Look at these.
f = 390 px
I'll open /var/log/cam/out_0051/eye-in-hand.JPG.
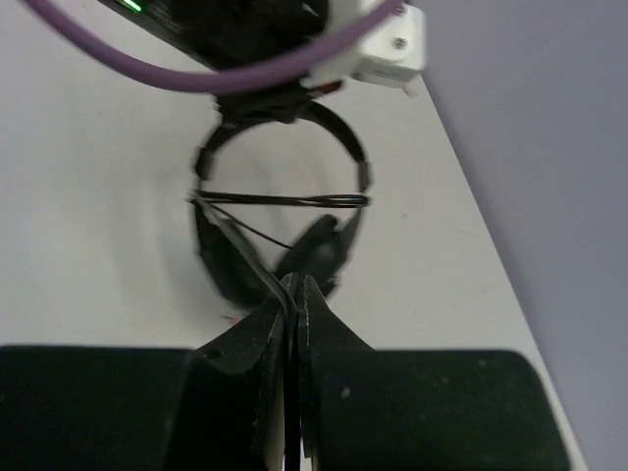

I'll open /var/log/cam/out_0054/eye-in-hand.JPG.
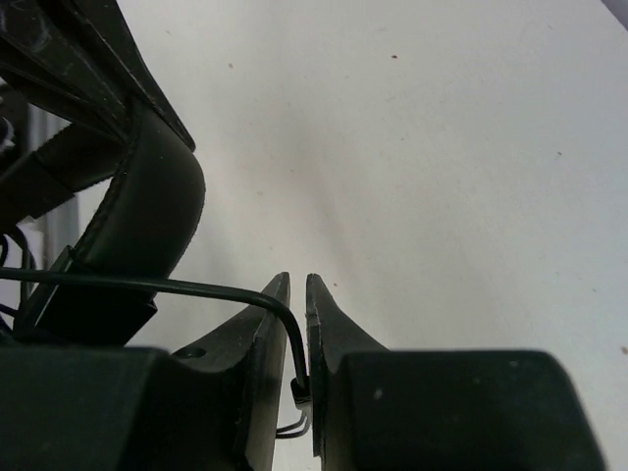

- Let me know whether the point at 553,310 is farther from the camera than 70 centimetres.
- Nope.
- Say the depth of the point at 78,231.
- 43.1 centimetres.
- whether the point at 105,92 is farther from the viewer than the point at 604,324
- Nope.
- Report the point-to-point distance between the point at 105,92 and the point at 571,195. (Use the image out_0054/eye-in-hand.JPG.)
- 42.6 centimetres.
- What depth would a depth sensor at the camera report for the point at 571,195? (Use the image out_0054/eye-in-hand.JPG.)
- 39.4 centimetres.
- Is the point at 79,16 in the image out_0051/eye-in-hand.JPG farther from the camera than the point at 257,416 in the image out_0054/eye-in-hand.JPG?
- Yep.
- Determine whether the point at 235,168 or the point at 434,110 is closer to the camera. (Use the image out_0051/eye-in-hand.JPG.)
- The point at 235,168.
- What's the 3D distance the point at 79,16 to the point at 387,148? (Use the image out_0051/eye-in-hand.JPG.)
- 45.9 centimetres.
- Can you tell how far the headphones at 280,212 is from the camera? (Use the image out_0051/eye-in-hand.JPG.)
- 50.2 centimetres.
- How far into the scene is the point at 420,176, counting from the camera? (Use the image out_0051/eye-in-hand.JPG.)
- 63.6 centimetres.
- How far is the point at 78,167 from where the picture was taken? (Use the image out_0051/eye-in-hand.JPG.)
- 41.6 centimetres.
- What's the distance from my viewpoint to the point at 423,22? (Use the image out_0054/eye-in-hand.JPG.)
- 51.0 centimetres.
